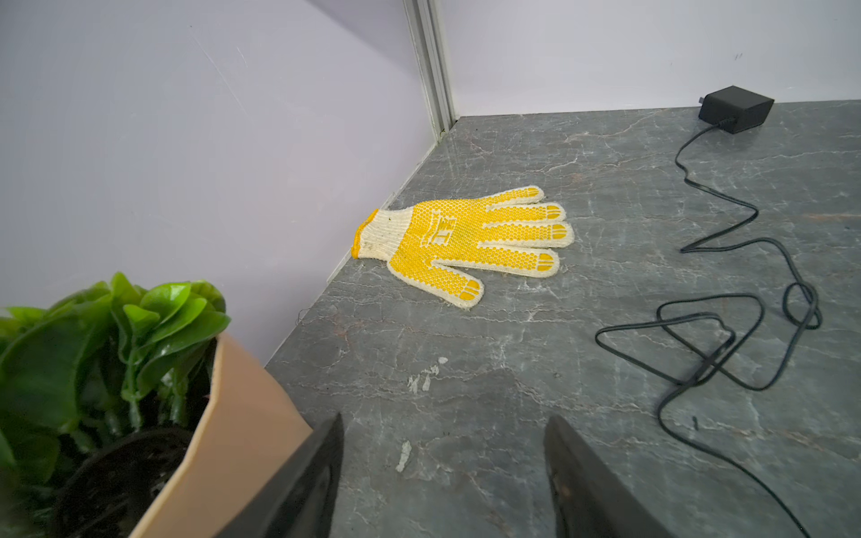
From the hand's current position, the plant pot at 233,419 is to the left.
Relative to the camera, the plant pot at 233,419 sits at a depth of 5 inches.
